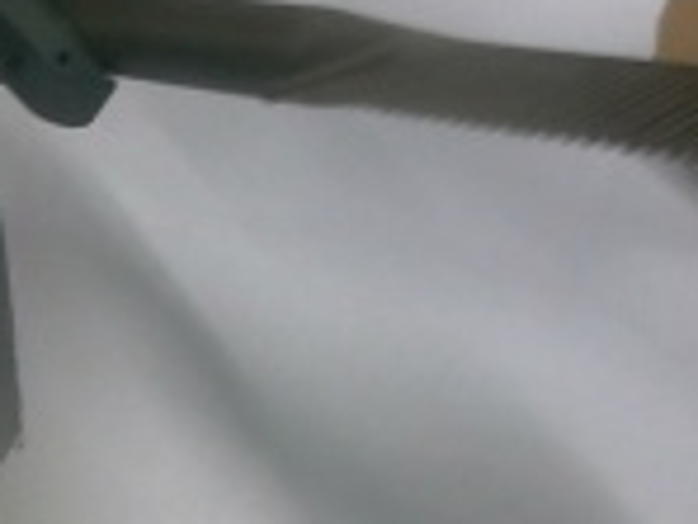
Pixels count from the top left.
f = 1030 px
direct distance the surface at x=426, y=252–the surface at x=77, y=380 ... 9.5 cm
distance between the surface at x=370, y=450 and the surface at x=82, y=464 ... 6.6 cm
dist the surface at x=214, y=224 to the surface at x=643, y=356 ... 11.9 cm
